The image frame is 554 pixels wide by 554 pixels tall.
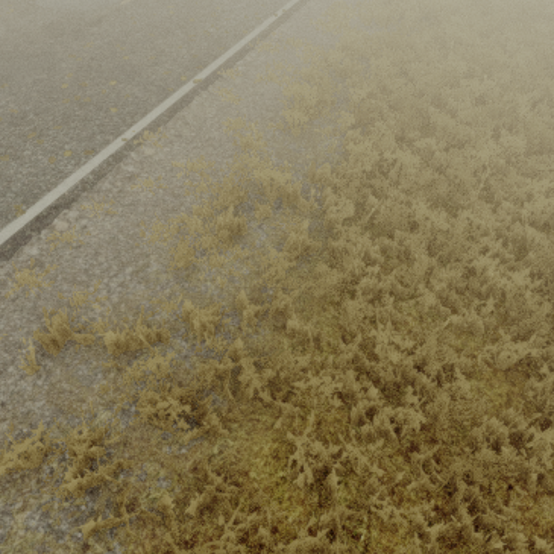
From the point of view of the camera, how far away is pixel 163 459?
523 centimetres

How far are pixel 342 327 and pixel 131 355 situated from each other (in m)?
2.51

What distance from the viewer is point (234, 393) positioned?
5.71m

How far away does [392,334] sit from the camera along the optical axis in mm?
5857

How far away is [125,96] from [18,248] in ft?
12.7

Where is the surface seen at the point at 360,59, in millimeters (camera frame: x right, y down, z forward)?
(2032, -5291, 11112)

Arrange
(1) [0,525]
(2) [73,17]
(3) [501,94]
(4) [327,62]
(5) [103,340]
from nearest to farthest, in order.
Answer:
(1) [0,525] < (5) [103,340] < (3) [501,94] < (4) [327,62] < (2) [73,17]

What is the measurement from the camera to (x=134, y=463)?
497 cm

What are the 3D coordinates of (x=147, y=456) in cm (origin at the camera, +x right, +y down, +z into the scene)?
(-121, 171, 524)

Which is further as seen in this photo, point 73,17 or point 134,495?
point 73,17

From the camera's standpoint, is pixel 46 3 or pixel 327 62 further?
pixel 46 3

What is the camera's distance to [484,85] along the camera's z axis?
410 inches

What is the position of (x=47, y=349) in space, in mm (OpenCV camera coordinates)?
(-2448, 746, 5859)

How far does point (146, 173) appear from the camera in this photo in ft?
26.8

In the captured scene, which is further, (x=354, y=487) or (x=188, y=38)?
(x=188, y=38)

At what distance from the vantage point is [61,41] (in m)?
10.8

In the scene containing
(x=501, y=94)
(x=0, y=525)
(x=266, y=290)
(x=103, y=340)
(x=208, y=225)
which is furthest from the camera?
(x=501, y=94)

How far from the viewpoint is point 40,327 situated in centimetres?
625

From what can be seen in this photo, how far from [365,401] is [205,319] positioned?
2.02 metres

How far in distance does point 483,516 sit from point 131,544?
10.4 ft

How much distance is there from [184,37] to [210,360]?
888 centimetres

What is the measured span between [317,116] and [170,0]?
21.5 ft

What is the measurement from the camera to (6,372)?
5.87 meters
